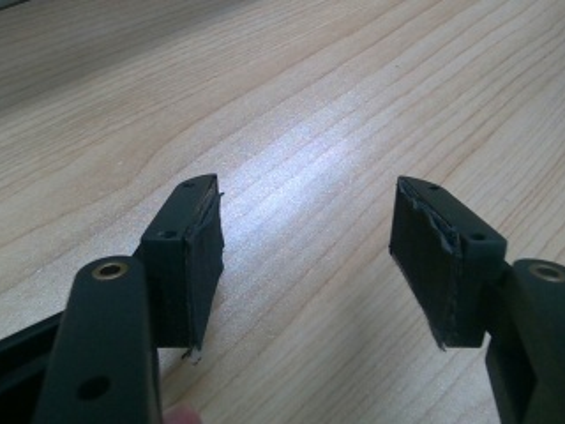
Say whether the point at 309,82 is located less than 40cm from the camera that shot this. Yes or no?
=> yes
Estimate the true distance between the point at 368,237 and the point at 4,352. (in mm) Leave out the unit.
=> 102
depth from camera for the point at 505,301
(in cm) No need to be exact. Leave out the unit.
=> 7
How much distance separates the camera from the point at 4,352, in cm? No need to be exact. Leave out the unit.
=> 6
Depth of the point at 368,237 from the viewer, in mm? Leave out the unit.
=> 131
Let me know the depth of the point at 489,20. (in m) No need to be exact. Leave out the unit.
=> 0.19
